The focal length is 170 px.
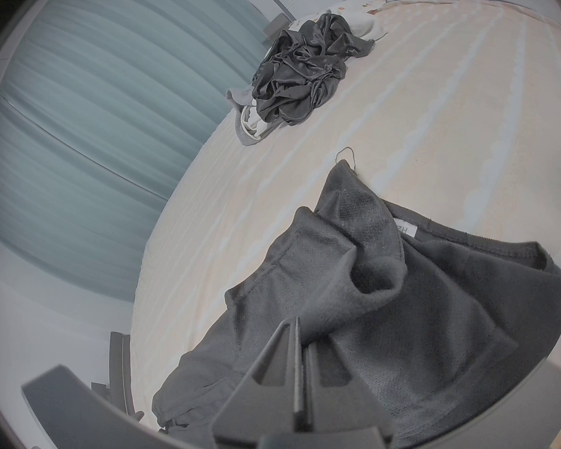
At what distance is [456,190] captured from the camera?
0.09 m

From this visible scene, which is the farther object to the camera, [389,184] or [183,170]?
[183,170]

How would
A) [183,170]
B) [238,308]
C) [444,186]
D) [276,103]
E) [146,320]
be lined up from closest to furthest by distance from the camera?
[444,186], [238,308], [276,103], [146,320], [183,170]

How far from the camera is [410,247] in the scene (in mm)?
93

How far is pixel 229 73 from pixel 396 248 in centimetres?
164.3

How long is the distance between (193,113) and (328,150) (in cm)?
145.4

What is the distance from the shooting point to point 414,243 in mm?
93

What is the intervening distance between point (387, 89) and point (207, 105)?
1450 millimetres

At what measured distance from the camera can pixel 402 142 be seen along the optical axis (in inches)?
5.34

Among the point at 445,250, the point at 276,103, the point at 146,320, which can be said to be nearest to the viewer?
the point at 445,250

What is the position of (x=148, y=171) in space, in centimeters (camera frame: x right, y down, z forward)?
(-112.5, -44.6, 125.4)

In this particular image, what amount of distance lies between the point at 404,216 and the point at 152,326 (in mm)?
696

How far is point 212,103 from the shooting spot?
46.39 inches

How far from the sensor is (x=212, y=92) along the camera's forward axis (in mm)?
1137

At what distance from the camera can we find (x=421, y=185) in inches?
4.40

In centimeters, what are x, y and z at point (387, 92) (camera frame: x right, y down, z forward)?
(13.9, -18.0, 17.3)

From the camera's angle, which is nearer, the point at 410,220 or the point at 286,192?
the point at 410,220

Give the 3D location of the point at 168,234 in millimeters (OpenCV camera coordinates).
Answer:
(-474, 41, 672)

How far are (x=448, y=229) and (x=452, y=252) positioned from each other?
0.03 metres

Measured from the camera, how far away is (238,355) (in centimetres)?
14.1

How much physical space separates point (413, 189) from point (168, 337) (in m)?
0.52

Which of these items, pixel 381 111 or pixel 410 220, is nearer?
pixel 410 220

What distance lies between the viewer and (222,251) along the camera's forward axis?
27.3cm
